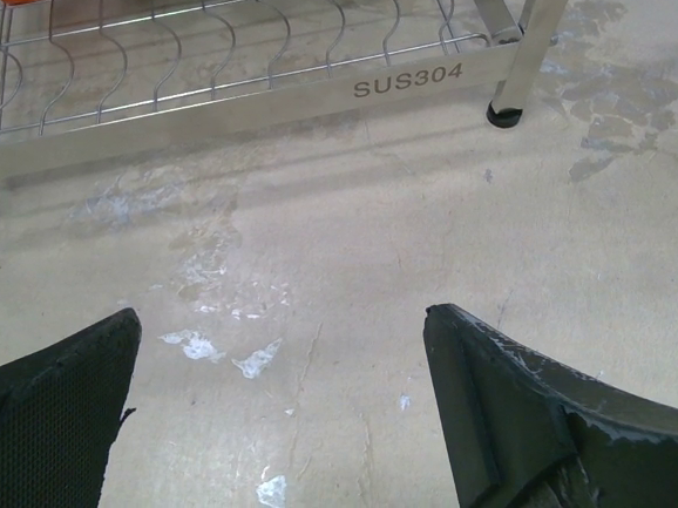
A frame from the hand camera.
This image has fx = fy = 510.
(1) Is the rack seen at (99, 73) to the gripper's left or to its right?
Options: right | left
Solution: left
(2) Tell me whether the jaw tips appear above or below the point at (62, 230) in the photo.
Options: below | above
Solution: below
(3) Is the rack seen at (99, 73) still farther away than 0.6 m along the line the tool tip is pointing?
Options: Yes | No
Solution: No
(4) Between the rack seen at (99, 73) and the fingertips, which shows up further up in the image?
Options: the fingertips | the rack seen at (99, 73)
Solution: the rack seen at (99, 73)
